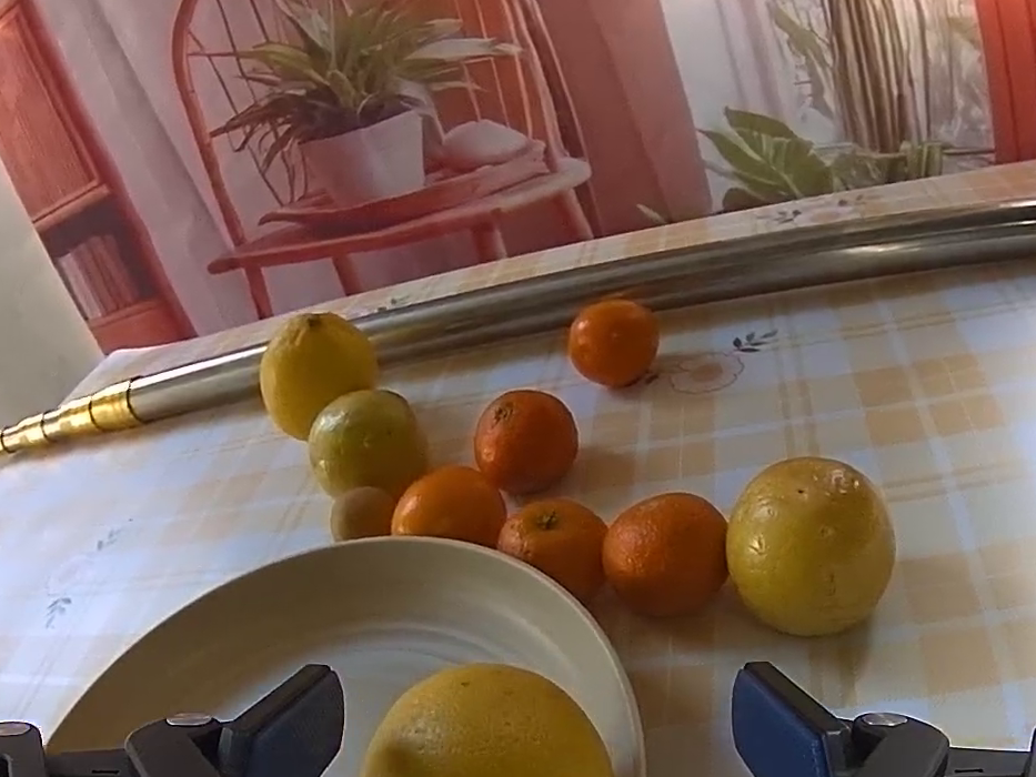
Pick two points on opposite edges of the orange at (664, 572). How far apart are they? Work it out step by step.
Physical size ≈ 3.5 cm
Opposite edges: (663, 494), (666, 616)
Apparent size = √((666 − 663)² + (616 − 494)²) = 122 px
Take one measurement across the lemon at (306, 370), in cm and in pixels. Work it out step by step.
Physical size ≈ 5.4 cm
Opposite edges: (265, 402), (359, 331)
Apparent size = √((359 − 265)² + (402 − 331)²) = 118 px
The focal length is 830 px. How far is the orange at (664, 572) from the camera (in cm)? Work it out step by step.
Depth = focal length × physical size / apparent size = 830 × 3.5 / 122 = 23.8 cm
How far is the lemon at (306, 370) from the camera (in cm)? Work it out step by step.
Depth = focal length × physical size / apparent size = 830 × 5.4 / 118 = 38.0 cm
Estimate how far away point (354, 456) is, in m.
0.312
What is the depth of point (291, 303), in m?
0.952
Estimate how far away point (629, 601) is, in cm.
23.4
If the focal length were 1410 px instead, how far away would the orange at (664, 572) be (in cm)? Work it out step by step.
Depth = focal length × physical size / apparent size = 1410 × 3.5 / 122 = 40.5 cm
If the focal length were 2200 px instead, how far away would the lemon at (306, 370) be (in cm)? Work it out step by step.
Depth = focal length × physical size / apparent size = 2200 × 5.4 / 118 = 100.7 cm
